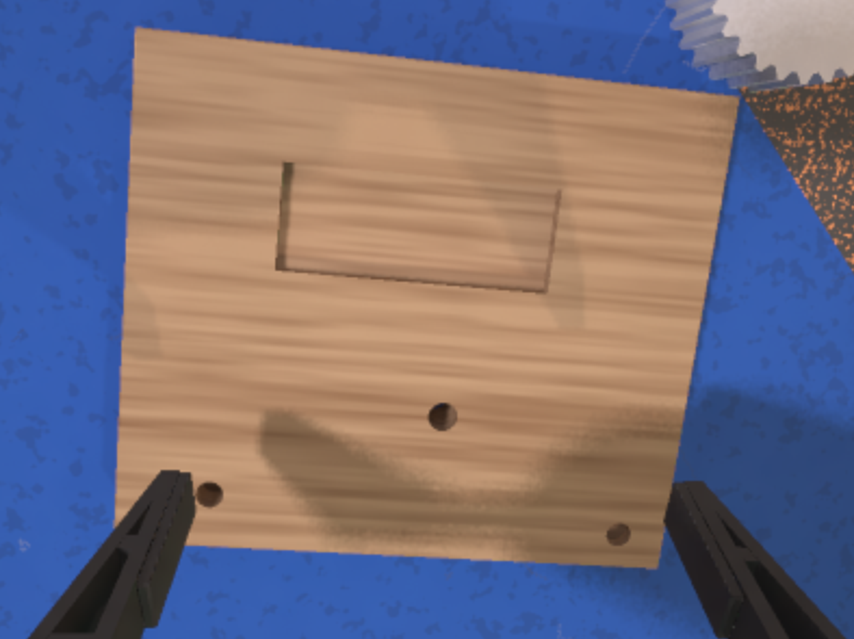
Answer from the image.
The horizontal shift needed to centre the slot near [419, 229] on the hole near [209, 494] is 8 centimetres.
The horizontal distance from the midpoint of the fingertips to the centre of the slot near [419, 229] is 5 centimetres.
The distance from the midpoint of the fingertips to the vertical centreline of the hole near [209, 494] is 5 centimetres.
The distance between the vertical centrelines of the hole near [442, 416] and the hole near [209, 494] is 6 centimetres.
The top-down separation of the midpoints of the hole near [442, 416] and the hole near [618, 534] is 6 centimetres.
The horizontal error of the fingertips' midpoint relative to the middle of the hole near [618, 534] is 6 centimetres.
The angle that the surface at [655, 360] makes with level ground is 0°.
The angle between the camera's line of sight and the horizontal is 74°.
